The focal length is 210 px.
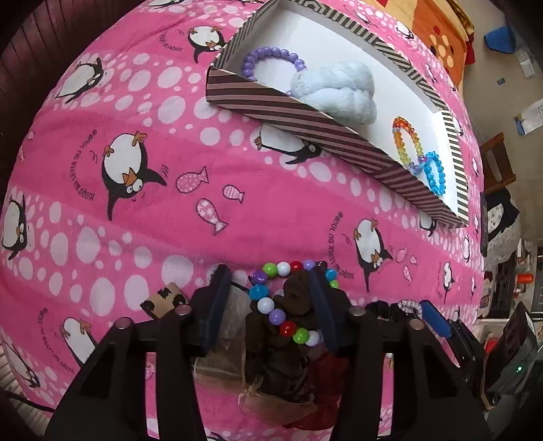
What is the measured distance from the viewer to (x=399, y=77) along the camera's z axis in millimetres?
223

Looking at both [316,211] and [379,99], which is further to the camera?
[379,99]

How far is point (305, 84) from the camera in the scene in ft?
0.39

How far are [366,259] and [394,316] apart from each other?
0.195ft

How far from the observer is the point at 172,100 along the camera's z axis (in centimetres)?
11.9

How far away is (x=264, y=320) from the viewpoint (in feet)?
0.35

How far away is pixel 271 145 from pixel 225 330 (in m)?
0.13

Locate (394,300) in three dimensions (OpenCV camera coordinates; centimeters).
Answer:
(12.2, 7.5, 16.6)

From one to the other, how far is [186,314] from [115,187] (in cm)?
9.0

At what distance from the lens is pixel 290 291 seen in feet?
0.38

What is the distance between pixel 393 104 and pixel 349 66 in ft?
0.48

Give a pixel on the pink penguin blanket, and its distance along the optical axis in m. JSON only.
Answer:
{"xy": [135, 204], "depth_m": 0.107}

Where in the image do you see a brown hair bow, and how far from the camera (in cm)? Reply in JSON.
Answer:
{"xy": [288, 342], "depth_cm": 11.1}

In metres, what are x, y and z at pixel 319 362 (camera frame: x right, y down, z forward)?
(0.034, 0.093, 0.114)

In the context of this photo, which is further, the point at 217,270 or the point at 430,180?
the point at 430,180

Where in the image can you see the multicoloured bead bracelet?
[285, 299]

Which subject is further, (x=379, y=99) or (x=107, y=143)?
(x=379, y=99)

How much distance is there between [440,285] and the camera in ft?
0.66

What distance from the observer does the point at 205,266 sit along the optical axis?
0.12 metres

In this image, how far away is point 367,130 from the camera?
175 millimetres
